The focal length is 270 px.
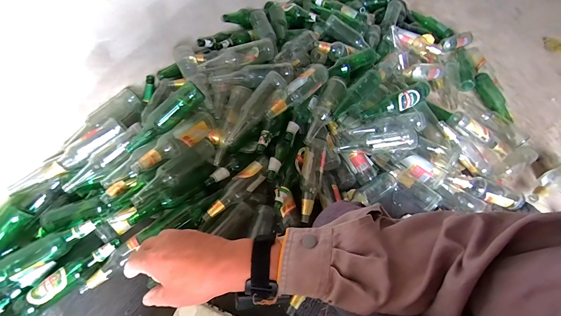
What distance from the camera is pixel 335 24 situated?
1155 millimetres

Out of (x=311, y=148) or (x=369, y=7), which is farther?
(x=369, y=7)

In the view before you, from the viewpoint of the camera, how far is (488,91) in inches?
49.22

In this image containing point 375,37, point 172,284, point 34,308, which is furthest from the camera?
point 375,37

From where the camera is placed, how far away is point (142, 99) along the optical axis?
0.966 metres

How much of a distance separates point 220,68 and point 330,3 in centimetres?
65.2

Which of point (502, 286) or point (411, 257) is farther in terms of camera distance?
point (411, 257)

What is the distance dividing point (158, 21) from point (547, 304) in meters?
1.080

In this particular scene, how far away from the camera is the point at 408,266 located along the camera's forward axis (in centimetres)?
27.7

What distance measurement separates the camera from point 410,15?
149.9cm

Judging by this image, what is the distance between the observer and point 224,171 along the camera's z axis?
84.2 centimetres

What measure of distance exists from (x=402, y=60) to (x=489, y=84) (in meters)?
0.449

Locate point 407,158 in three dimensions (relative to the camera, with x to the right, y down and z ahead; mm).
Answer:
(439, 1, 924)

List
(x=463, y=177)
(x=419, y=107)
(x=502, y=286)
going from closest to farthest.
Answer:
(x=502, y=286)
(x=463, y=177)
(x=419, y=107)

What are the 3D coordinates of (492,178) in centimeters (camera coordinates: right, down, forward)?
(80.1, 7.8, 100.2)

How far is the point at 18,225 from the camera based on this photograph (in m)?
0.797

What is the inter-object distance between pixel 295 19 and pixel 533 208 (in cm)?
116.8

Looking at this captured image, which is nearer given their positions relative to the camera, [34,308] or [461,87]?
[34,308]

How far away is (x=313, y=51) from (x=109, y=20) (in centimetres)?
64.8

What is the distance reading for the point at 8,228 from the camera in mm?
781

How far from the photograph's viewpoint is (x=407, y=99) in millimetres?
904

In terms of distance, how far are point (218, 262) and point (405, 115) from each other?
865 mm

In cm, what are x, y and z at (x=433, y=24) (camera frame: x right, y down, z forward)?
(80.8, -70.4, 142.3)
